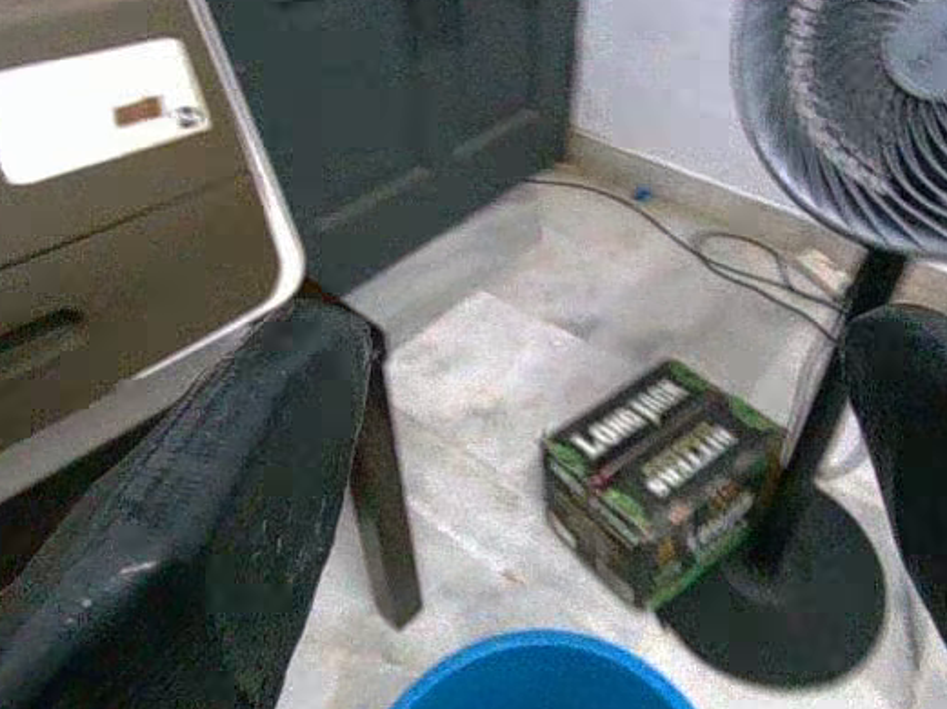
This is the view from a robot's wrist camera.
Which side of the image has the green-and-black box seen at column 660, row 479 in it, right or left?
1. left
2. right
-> 2.
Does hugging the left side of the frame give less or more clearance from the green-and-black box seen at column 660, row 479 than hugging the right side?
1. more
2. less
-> 1.
